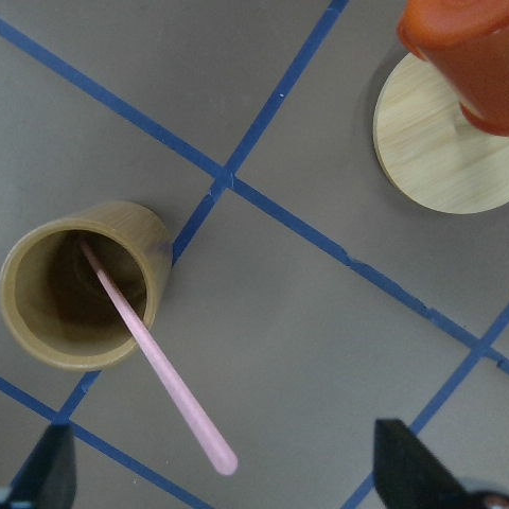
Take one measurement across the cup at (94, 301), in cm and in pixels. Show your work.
Real size: about 8.0 cm
Edges: (67, 217), (115, 363)
Size in the image = sqrt((115 - 67)^2 + (363 - 217)^2) = 154 px
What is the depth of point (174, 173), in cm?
36.5
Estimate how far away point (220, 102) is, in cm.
35.4
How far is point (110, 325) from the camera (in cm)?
31.3
